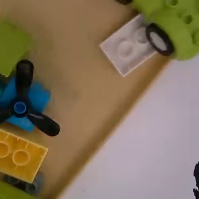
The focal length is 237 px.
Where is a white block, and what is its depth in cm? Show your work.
Pixel: (127, 46)
Endpoints: (110, 61), (145, 35)
Size in the image = sqrt((145 - 110)**2 + (61 - 35)**2) = 44 px
Physical size ~ 3.5 cm
Distance from the camera = focal length * physical size / size in the image = 237 * 3.5 / 44 = 18.9 cm
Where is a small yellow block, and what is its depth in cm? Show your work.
Pixel: (11, 153)
Endpoints: (3, 173), (17, 136)
Size in the image = sqrt((17 - 3)**2 + (173 - 136)**2) = 40 px
Physical size ~ 3.0 cm
Distance from the camera = focal length * physical size / size in the image = 237 * 3.0 / 40 = 17.8 cm
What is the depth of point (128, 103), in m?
0.203
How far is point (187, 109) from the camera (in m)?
0.211
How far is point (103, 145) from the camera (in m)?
0.210
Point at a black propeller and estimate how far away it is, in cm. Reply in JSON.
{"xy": [19, 108], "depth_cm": 16.8}
